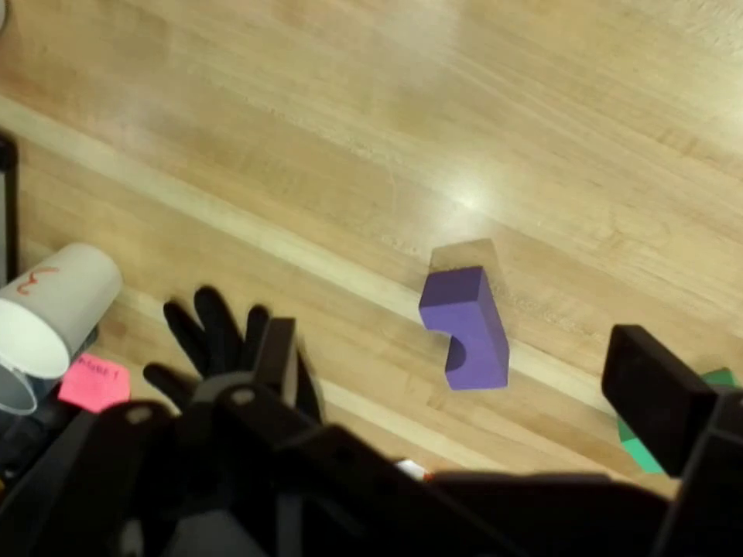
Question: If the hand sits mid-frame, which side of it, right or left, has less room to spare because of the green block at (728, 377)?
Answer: right

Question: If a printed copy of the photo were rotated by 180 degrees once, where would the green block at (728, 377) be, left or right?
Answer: left

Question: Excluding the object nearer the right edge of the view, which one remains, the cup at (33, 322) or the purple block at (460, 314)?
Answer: the cup

